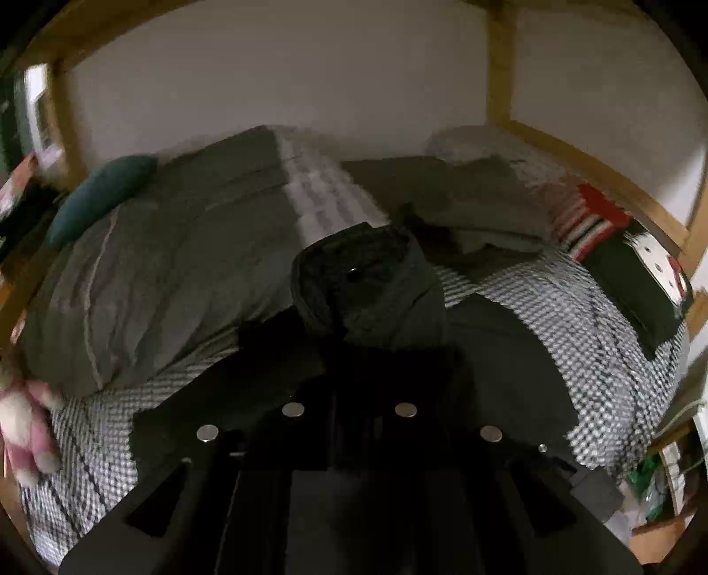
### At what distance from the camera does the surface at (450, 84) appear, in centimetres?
Somewhere near 91.5 cm.

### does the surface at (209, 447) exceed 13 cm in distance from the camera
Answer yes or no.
No

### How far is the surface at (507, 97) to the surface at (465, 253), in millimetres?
Just about 1132 mm.

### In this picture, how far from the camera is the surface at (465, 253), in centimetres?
I'd say 48.2 cm.

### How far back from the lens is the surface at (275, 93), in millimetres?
785 mm.

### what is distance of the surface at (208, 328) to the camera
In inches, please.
15.3 in, roughly.

